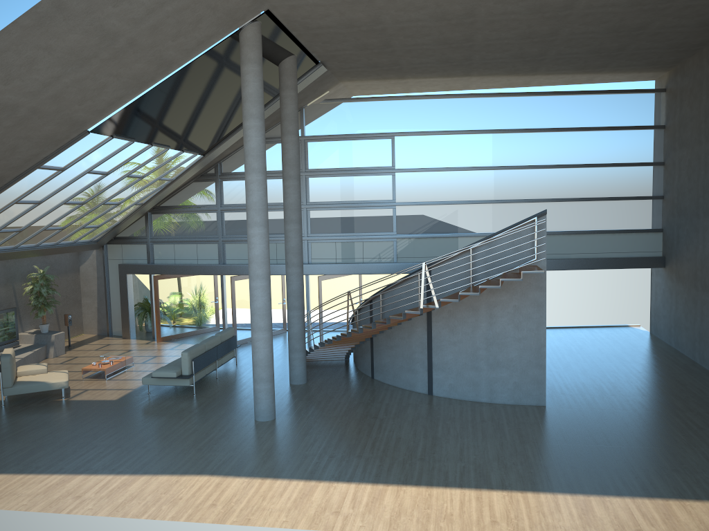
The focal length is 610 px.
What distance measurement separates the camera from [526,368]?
11392 millimetres

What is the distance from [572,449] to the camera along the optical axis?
367 inches

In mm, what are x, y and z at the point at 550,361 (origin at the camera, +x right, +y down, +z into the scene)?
(4677, 2293, 14681)

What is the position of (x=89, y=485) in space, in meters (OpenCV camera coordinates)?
(-3.67, 3.05, 8.51)

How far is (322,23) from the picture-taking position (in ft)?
36.6

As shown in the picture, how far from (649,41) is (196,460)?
1216 centimetres

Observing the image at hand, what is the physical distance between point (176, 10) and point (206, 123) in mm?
4989

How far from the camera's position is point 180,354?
53.7 ft

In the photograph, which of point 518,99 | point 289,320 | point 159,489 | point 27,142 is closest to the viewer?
point 159,489

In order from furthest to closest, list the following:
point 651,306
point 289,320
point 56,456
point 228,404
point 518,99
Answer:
1. point 651,306
2. point 518,99
3. point 289,320
4. point 228,404
5. point 56,456

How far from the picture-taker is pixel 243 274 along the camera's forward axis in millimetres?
17188

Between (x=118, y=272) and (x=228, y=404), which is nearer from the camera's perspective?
(x=228, y=404)

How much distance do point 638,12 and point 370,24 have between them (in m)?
4.78

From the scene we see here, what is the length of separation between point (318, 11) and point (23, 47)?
4.77m

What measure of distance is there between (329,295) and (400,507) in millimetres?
9661

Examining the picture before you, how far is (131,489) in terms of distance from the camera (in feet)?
27.4

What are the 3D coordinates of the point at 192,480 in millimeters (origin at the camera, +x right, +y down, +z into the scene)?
(-2261, 3007, 8587)

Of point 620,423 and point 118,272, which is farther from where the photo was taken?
point 118,272

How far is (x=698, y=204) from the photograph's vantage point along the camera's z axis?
14.1 m

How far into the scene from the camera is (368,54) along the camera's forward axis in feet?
44.4

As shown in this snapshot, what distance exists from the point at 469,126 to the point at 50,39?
11.0 m

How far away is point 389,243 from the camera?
16.7 m

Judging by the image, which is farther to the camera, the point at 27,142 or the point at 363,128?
the point at 363,128
